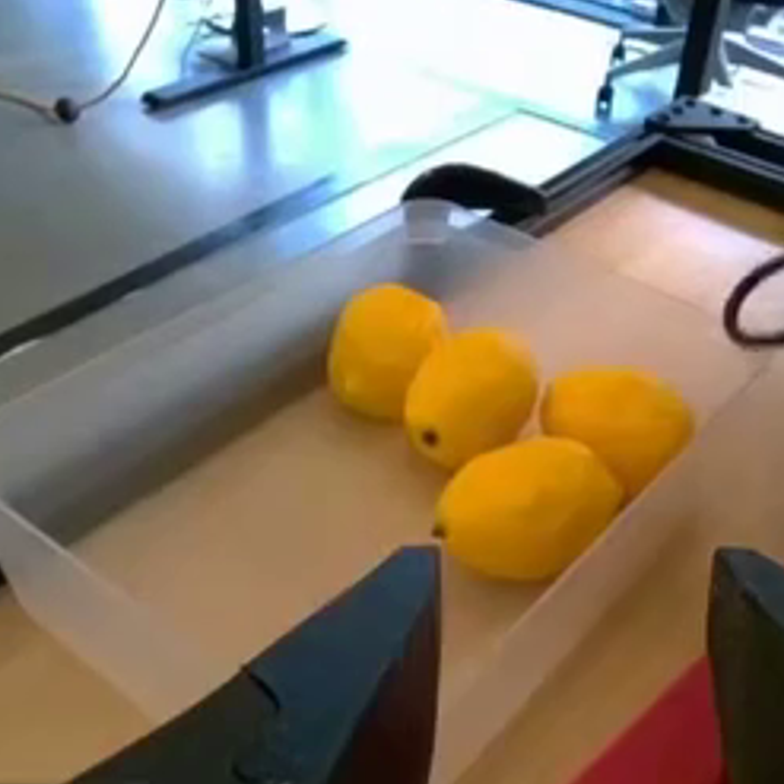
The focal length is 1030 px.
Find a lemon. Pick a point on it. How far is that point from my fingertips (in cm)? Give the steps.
Where the fingertips would meet: at (558, 604), depth: about 11.0 cm
Lemon: at (534, 496), depth: about 36.9 cm
Forward = object depth - fingertip depth = 36.9 - 11.0 = 25.9 cm
Right of the fingertips: about 1.5 cm
Down from the fingertips: about 0.7 cm
Straight-line distance = sqrt(forward^2 + right^2 + down^2) = sqrt(25.9^2 + 1.5^2 + 0.7^2) = 26.0 cm
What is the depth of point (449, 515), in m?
0.371
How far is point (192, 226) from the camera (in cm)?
226.5
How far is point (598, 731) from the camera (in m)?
0.339
